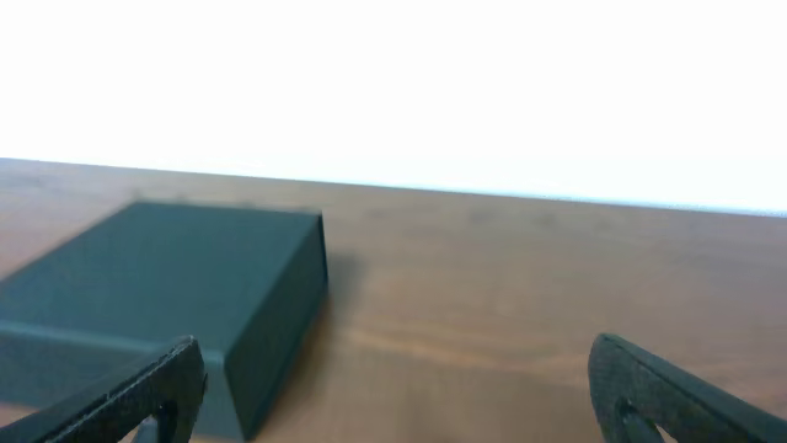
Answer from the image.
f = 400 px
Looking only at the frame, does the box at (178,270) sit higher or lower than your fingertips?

higher

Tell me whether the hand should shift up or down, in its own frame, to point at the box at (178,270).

down

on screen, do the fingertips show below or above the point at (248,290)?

below

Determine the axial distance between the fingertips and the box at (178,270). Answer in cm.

about 18.0 cm

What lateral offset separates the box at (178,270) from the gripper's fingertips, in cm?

left by 15.8 cm

